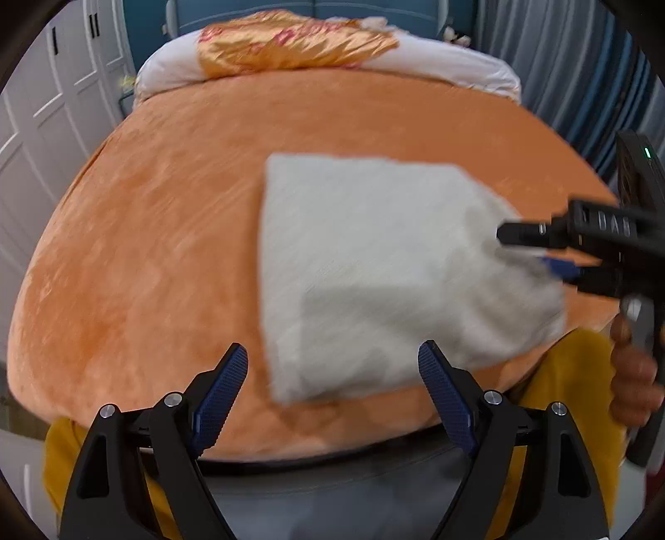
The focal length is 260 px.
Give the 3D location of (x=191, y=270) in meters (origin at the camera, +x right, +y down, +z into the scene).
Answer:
(-0.148, -0.009, 0.238)

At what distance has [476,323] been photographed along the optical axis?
0.591 ft

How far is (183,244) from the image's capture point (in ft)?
0.837

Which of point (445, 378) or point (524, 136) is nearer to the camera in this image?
point (445, 378)

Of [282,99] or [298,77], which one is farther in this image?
[298,77]

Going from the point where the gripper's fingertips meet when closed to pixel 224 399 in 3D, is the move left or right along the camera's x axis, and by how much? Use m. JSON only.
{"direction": "left", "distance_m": 0.042}

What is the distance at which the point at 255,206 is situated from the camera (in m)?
0.287

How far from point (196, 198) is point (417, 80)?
85.5 centimetres

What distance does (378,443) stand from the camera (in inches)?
7.50

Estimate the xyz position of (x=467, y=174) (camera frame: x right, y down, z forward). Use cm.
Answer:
(21.3, -16.7, 34.5)

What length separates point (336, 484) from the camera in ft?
0.556

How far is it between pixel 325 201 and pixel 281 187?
0.048 metres

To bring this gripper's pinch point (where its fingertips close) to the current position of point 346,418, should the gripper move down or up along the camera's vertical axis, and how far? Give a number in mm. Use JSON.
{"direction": "down", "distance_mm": 71}

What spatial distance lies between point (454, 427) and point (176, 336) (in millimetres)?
225

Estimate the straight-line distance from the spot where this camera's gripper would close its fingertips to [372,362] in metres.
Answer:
0.051

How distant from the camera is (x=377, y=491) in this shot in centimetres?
16.5

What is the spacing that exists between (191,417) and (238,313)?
0.157 m

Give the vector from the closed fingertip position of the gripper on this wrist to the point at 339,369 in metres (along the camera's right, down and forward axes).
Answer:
(0.004, 0.026, 0.034)

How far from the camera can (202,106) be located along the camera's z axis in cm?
50.6

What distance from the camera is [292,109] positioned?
17.76 inches

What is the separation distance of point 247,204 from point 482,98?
3.216 feet

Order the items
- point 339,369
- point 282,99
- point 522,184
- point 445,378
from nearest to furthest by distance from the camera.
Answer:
point 445,378, point 339,369, point 522,184, point 282,99

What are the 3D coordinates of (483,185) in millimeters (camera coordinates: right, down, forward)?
(233, -147, 334)

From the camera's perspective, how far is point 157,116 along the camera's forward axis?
507 millimetres

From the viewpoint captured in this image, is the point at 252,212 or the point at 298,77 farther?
the point at 298,77

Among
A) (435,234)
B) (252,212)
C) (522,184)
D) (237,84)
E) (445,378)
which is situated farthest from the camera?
(237,84)

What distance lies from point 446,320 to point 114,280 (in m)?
0.354
